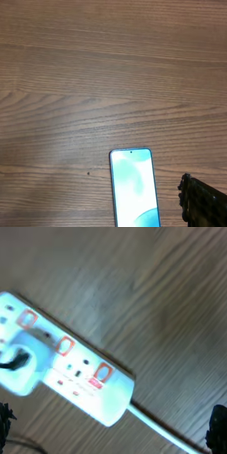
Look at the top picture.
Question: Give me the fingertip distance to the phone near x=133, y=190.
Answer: 27.9 cm, roughly.

